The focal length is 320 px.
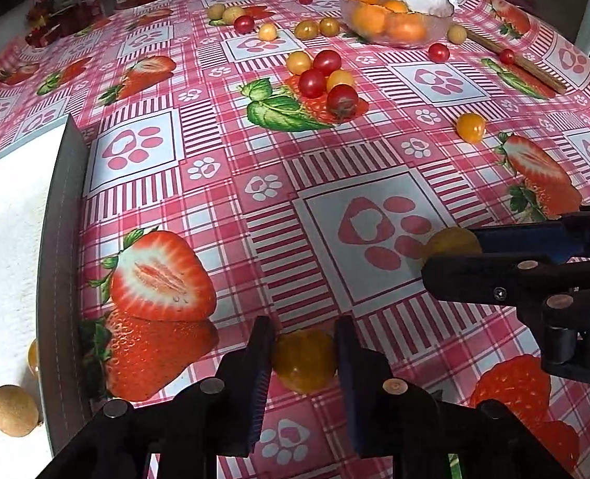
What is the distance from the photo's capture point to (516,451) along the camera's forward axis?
49 mm

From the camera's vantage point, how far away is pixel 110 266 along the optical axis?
148 mm

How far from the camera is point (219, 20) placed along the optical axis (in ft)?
1.113

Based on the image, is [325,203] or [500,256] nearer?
[500,256]

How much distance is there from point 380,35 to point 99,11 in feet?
13.645

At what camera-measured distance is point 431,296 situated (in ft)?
0.439

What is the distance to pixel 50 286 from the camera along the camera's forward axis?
11.2 cm

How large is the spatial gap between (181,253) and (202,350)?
0.050 m

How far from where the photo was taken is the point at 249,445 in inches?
2.57

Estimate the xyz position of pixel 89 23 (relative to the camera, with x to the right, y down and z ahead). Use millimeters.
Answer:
(-2276, -2373, 2379)

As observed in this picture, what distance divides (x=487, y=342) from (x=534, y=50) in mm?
412

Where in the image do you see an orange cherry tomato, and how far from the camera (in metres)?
[304,362], 0.104 metres

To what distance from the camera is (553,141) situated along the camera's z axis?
0.196 meters

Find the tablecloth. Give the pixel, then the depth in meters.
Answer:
(218, 199), 0.168 meters

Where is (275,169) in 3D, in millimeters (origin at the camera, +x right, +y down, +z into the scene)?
(-11, -40, 179)

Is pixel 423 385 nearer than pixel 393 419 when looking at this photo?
No

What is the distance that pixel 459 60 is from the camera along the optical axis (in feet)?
0.862

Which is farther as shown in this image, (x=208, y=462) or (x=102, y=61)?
(x=102, y=61)

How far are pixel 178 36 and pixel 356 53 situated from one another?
0.222 metres
